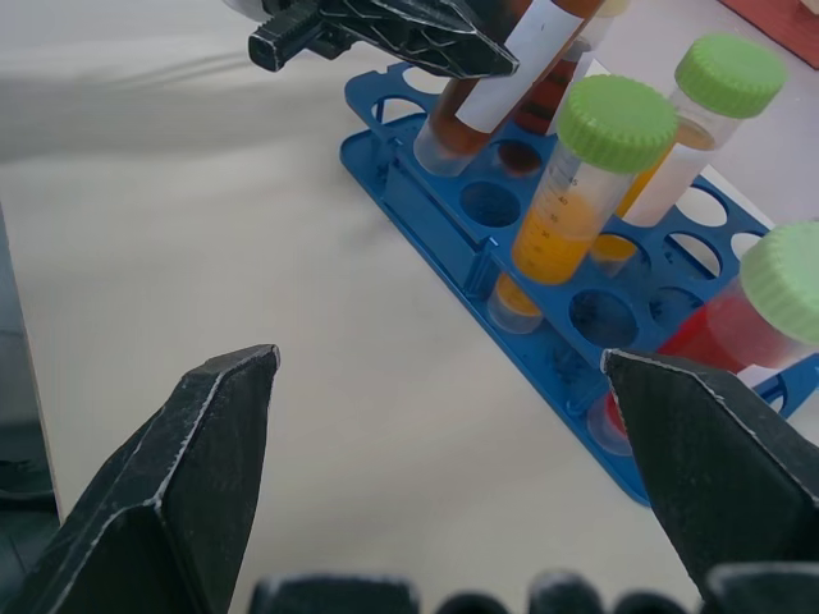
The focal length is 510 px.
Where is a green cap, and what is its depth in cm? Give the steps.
Pixel: (726, 73)
Opposite edges: (687, 53), (774, 97)
Apparent size = √((774 − 687)² + (97 − 53)²) = 97 px
Physical size ≈ 3.4 cm
Distance from the camera = focal length × physical size / apparent size = 510 × 3.4 / 97 = 17.9 cm
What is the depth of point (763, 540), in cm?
6.2
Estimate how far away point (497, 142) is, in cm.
25.2
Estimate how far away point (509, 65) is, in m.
0.184
